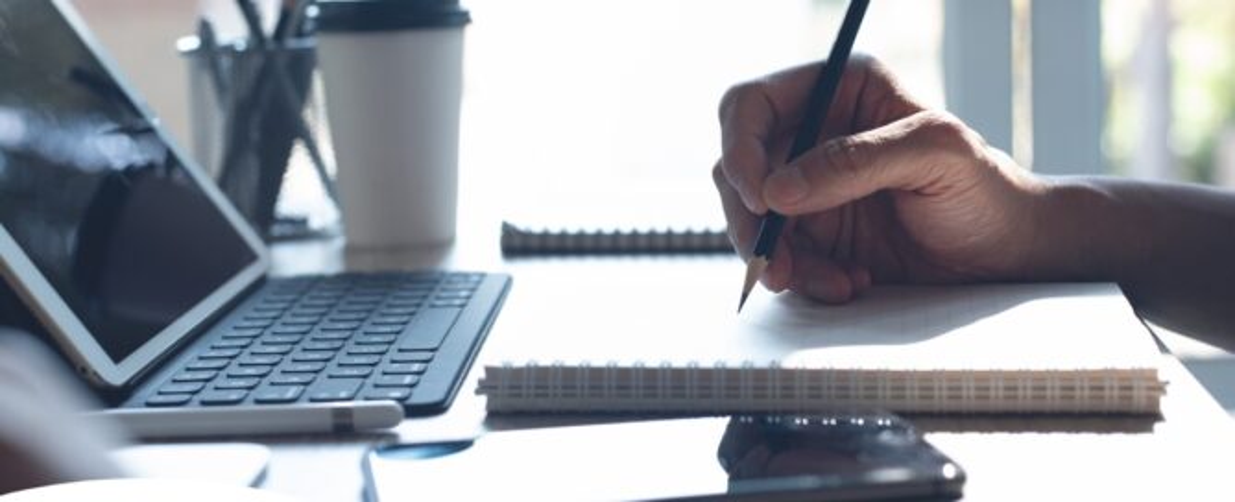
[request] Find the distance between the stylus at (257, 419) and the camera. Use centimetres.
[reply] 81.0 centimetres
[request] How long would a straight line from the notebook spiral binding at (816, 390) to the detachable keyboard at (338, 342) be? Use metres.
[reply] 0.197 metres
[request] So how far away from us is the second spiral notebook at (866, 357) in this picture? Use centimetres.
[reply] 81.2 centimetres
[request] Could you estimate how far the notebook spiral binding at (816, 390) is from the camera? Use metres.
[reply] 0.795 metres
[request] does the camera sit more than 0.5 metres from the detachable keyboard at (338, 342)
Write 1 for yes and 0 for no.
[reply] 1
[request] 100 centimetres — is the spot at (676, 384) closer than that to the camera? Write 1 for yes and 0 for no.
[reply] 1
